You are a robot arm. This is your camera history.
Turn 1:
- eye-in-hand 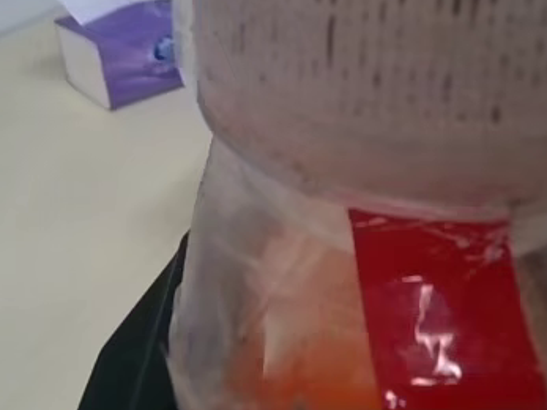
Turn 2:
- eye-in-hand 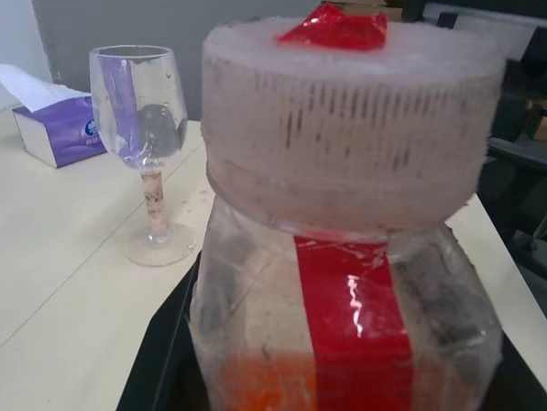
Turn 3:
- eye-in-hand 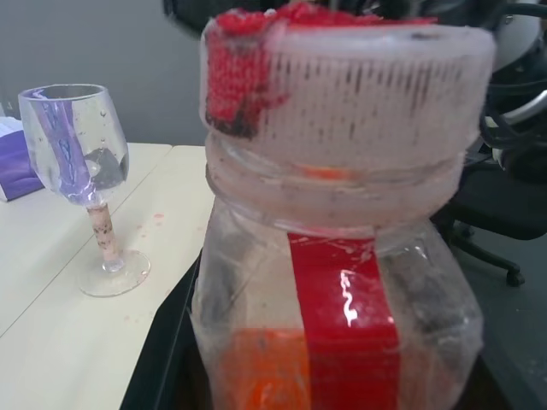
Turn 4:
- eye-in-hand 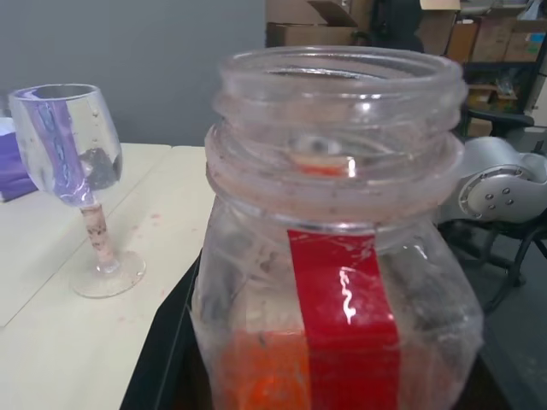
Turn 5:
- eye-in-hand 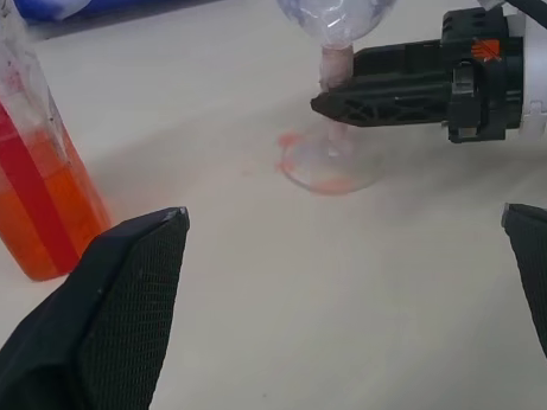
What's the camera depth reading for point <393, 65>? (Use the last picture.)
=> approx. 244 millimeters
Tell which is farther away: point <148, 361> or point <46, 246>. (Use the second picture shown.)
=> point <46, 246>
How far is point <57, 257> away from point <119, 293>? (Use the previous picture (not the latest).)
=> approx. 103 millimeters
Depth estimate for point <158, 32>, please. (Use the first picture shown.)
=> approx. 553 millimeters
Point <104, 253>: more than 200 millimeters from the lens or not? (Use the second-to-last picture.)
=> yes
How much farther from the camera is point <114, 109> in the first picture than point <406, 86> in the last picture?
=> 318 millimeters
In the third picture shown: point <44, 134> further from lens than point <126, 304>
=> no
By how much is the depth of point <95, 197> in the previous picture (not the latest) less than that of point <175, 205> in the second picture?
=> 136 millimeters
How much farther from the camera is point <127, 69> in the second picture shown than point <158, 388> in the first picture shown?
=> 183 millimeters
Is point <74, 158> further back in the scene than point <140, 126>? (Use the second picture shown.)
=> yes
